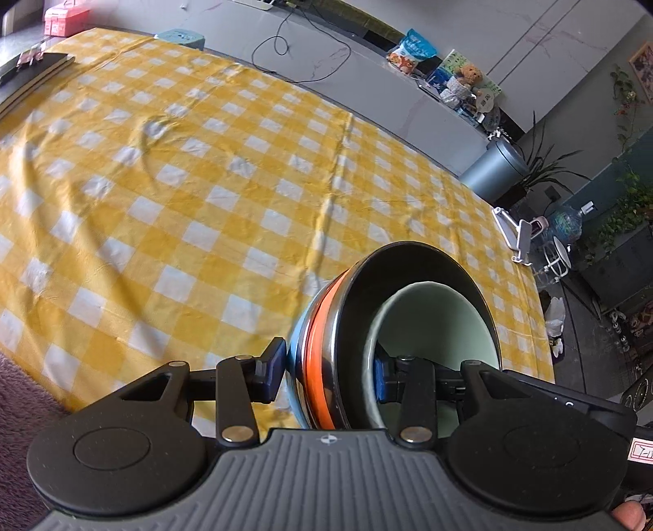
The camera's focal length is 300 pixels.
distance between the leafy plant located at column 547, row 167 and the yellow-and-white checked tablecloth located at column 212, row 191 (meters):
2.02
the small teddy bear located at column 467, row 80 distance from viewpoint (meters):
1.31
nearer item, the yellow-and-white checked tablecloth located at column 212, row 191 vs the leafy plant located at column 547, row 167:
yellow-and-white checked tablecloth
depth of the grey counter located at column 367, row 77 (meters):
1.30
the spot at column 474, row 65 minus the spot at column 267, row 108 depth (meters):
0.87
